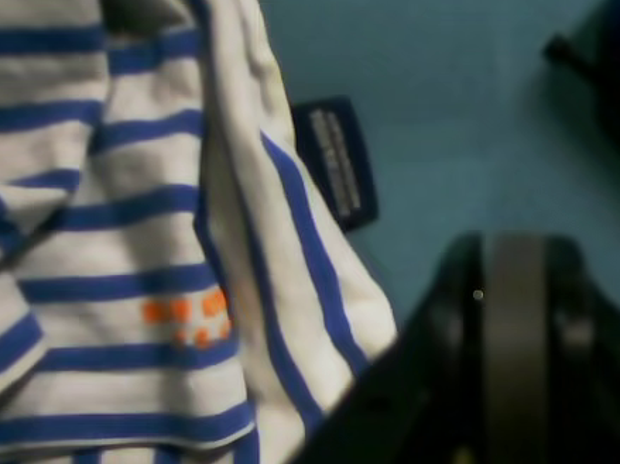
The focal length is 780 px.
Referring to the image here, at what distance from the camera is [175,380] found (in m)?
0.20

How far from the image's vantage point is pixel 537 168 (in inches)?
8.03

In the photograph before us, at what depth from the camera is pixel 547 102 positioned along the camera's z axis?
0.20 m

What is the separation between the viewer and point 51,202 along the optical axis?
194 millimetres

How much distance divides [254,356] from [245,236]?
29 millimetres

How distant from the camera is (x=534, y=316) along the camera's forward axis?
9.0 centimetres

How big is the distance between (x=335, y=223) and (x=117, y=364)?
0.06 meters

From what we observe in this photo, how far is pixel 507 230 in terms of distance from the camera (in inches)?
8.04

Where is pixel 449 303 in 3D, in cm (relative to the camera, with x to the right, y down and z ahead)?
(1.7, 0.9, 9.5)

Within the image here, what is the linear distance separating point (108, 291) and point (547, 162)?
0.372 feet

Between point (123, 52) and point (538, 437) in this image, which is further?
point (123, 52)

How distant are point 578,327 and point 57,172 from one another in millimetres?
139

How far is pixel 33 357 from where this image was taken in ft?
0.65

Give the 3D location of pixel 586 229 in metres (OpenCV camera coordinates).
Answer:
(0.074, -0.002, 0.202)

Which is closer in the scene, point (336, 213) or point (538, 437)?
point (538, 437)

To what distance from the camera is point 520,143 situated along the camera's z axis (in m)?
0.20

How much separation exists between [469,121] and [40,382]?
0.398 ft

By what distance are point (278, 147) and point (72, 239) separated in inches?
2.14

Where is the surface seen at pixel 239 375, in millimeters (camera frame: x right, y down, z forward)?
(-16, 35, 193)

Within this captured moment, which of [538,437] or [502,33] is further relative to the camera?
[502,33]

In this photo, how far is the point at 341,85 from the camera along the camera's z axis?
20.9 cm
